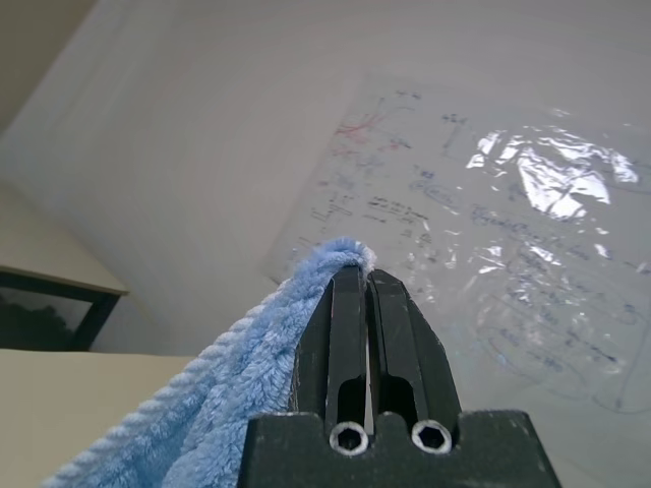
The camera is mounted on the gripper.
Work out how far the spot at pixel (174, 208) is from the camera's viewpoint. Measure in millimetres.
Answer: about 1566 millimetres
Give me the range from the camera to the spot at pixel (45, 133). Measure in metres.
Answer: about 1.72 metres
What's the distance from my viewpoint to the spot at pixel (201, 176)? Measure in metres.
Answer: about 1.57 metres
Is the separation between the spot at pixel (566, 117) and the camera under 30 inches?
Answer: no
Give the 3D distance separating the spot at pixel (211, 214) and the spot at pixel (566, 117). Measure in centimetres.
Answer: about 121 centimetres
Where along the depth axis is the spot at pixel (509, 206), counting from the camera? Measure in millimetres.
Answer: about 1145 millimetres
